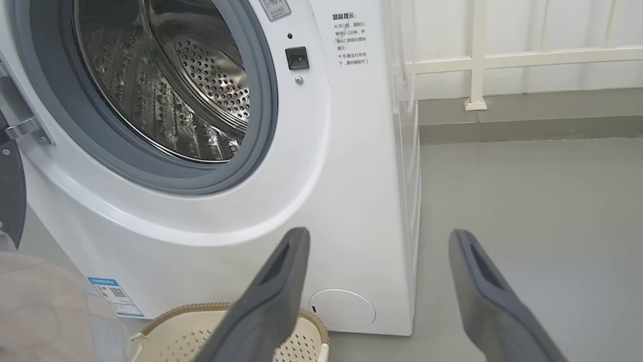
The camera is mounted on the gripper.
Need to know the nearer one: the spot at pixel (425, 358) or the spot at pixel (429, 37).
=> spot at pixel (425, 358)
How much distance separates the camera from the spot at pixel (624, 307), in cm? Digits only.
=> 50.4
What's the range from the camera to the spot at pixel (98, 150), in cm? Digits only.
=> 50.9
